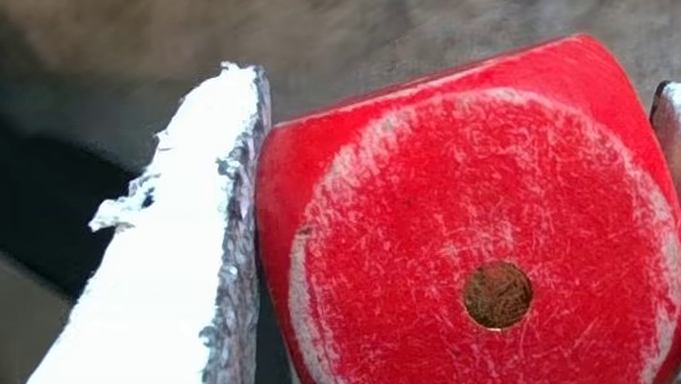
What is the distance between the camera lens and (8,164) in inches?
15.16

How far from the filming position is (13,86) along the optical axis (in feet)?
1.873

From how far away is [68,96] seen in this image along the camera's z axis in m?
0.570

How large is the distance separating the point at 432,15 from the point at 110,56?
0.725 feet

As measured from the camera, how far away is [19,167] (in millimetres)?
388

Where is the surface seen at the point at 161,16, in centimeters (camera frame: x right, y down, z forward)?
(-11.9, -11.7, 53.7)

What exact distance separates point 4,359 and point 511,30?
35.0 cm

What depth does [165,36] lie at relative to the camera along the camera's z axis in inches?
21.36

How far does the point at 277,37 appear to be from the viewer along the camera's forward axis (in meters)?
0.535

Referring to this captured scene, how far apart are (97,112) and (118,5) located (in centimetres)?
8.0

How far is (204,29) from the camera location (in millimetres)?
538

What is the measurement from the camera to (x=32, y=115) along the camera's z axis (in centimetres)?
58.0

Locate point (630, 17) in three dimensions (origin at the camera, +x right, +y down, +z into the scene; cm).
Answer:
(19.0, -11.4, 50.4)

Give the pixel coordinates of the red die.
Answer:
[477, 263]
